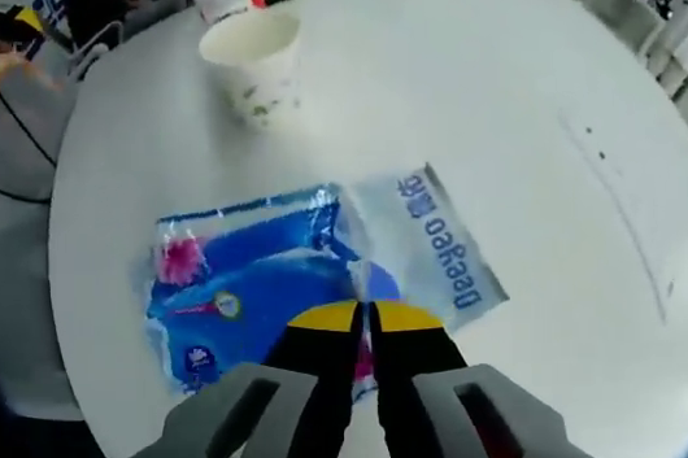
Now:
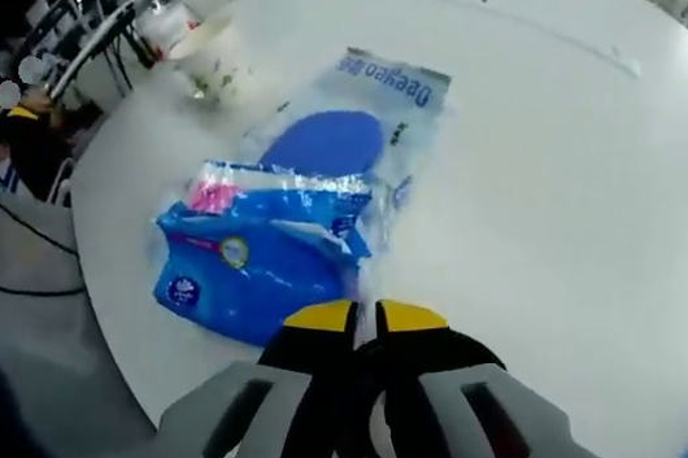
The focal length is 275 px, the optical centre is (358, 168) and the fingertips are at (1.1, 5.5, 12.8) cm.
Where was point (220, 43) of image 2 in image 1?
[264, 67]
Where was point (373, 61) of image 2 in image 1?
[443, 213]
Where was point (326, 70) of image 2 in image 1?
[384, 178]
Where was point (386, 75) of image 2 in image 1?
[446, 248]
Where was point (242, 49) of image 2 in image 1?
[295, 76]
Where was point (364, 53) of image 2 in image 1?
[439, 188]
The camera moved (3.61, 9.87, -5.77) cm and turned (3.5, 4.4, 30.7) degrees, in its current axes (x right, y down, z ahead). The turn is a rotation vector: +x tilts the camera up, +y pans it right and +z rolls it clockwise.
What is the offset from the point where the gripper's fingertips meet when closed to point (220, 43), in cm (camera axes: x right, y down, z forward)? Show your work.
In image 1: (264, 67)
Lens distortion: too large to triangulate
Estimated depth ≈ 20.0 cm
Right of the camera ≈ -12.2 cm
Down from the camera ≈ -11.0 cm
From the fingertips = (right, down, depth) - fingertips = (-12.2, -11.0, 20.0) - (1.1, 5.5, 12.8) = (-13.3, -16.5, 7.2) cm
Would the fingertips close on that exact spot? no
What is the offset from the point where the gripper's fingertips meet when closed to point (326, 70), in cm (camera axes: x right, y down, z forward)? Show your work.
In image 1: (384, 178)
Lens distortion: small
Without the rotation = (384, 178) rotated by (-3.5, -4.4, -30.7) degrees = (370, 185)
Shift in y = 185 - 70 = 115 px
Pixels from centre = 185 - 168 = 17 px
Depth = (focal length × move down - pixels from centre × move ahead) / shift = (275 × 9.87 - 17 × (-5.77)) / 115 = (2714.25 - (-98.09)) / 115 = 2812.34 / 115 = 24.5 cm
Right of the camera ≈ -3.0 cm
Down from the camera ≈ -9.2 cm
From the fingertips = (right, down, depth) - fingertips = (-3.0, -9.2, 24.5) - (1.1, 5.5, 12.8) = (-4.1, -14.7, 11.7) cm
Would the fingertips close on that exact spot? no
